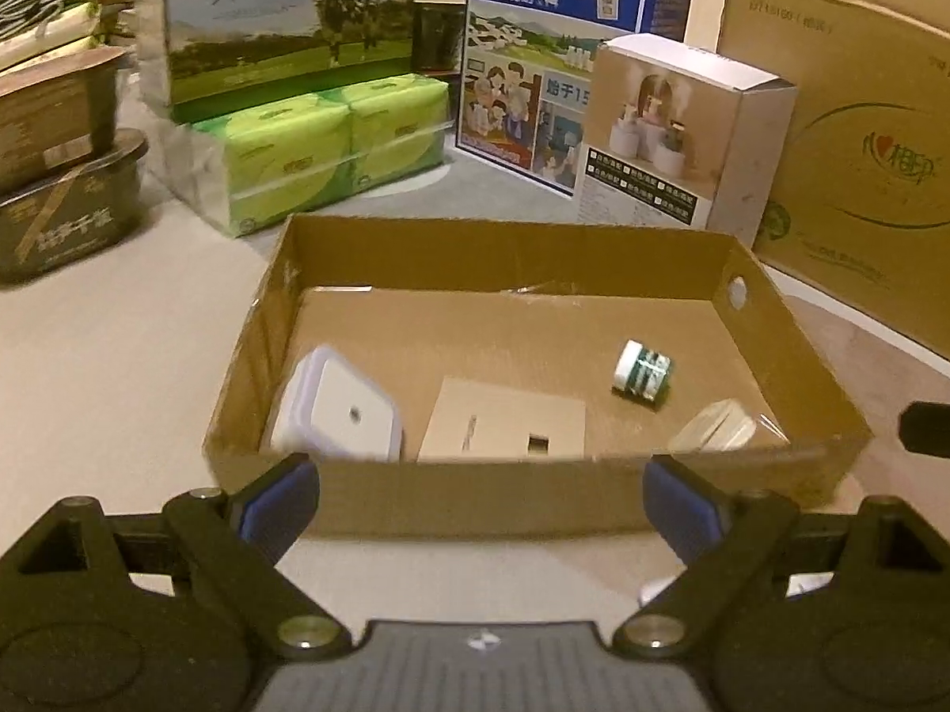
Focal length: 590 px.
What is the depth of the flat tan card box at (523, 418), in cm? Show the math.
True size ≈ 9.2 cm
Opposite edges: (430, 418), (585, 418)
Apparent size = 585 - 430 = 155 px
Depth = focal length * true size / apparent size = 590 * 9.2 / 155 = 35.0 cm
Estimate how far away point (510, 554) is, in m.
0.275
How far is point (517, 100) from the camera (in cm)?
60.3
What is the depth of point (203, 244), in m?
0.477
